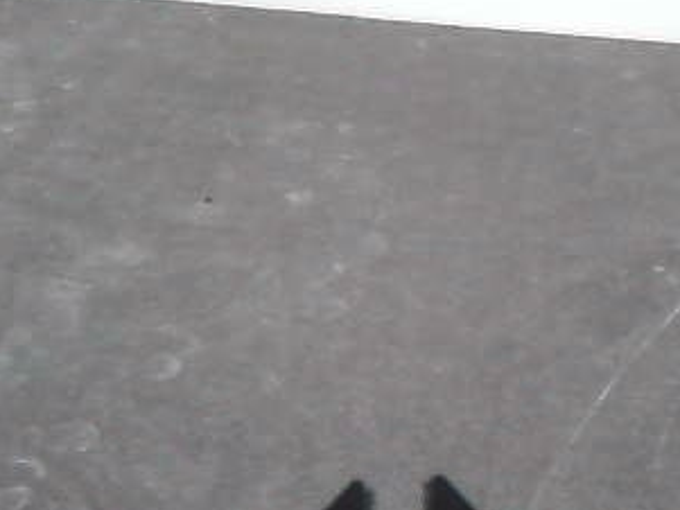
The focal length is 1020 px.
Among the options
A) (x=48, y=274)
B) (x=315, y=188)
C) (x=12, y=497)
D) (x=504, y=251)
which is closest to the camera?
(x=12, y=497)

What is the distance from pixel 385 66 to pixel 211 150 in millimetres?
162

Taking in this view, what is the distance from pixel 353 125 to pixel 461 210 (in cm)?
10.5

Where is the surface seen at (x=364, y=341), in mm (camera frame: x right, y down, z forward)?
(9, 32, 375)

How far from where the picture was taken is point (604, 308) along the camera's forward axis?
1.321 ft

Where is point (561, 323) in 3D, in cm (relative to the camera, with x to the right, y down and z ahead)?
(8.6, 2.7, 39.1)

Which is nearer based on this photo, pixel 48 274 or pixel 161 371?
pixel 161 371

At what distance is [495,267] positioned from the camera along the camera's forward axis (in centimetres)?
42.5

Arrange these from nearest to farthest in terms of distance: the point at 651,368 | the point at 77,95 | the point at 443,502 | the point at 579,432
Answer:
the point at 443,502 → the point at 579,432 → the point at 651,368 → the point at 77,95

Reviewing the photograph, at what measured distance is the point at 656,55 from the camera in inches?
26.61

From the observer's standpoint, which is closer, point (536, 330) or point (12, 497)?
point (12, 497)

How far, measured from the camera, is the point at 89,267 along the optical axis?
0.408 meters

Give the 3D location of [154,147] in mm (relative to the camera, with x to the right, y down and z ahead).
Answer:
(-91, -53, 507)

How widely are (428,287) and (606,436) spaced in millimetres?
104

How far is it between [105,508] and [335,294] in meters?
0.136

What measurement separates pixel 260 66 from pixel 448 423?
33.4cm

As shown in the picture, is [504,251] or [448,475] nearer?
[448,475]

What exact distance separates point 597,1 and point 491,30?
7.3 centimetres

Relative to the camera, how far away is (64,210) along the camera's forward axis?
1.468ft

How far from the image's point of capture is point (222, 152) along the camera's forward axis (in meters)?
0.507

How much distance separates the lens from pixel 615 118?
57.6cm

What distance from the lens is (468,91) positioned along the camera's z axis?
1.970ft

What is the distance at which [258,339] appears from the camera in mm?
372
